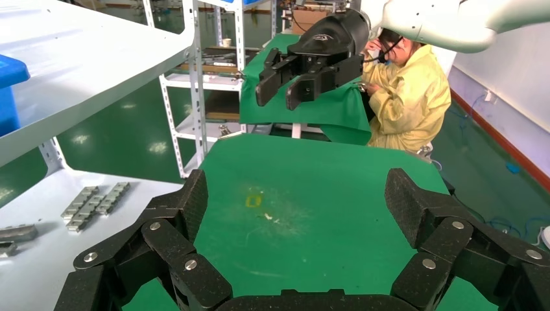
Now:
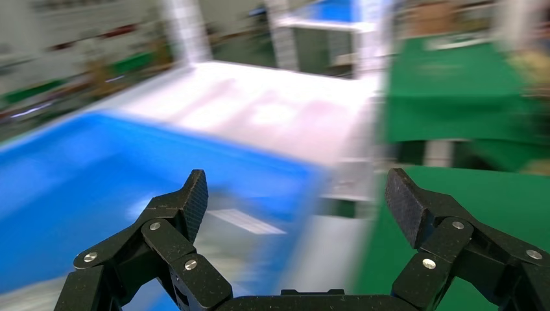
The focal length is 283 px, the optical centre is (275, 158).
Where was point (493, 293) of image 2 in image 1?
on the gripper
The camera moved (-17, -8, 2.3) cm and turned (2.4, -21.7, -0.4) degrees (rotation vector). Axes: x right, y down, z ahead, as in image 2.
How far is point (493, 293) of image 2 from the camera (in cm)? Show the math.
Same point in image 1: it moves with the camera, so can't triangulate
Estimated depth: about 9.7 cm
